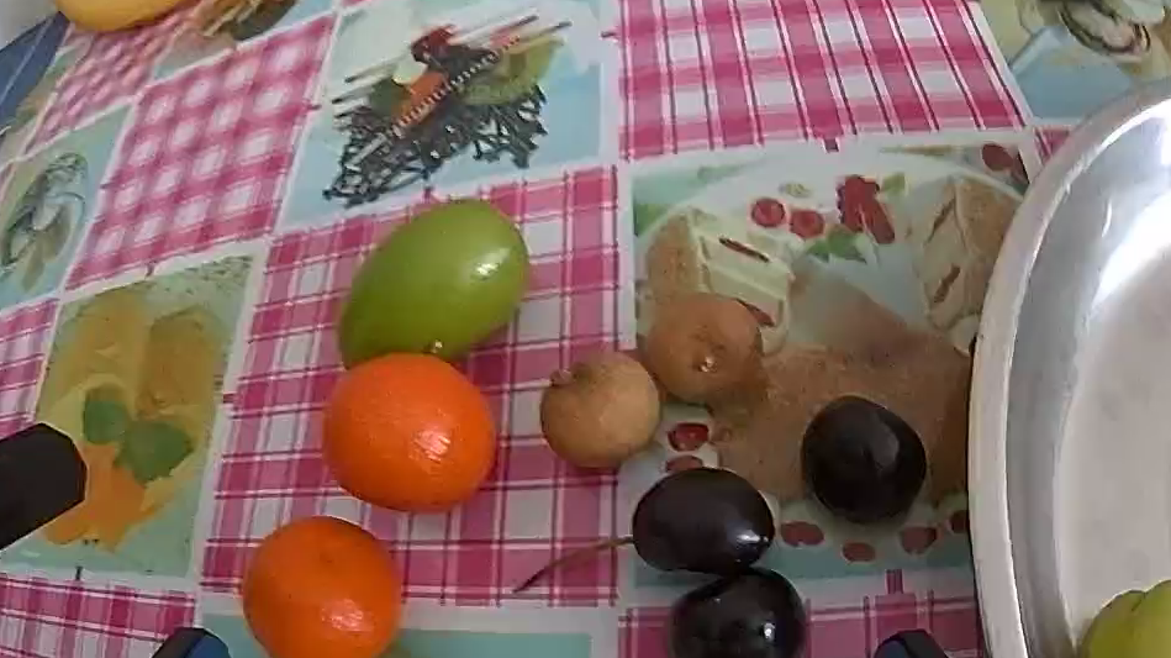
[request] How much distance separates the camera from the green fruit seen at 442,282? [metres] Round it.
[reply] 0.18 m
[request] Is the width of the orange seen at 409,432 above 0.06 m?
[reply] no
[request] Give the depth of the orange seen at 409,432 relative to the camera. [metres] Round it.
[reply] 0.16 m
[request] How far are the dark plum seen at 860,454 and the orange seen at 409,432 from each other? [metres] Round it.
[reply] 0.09 m
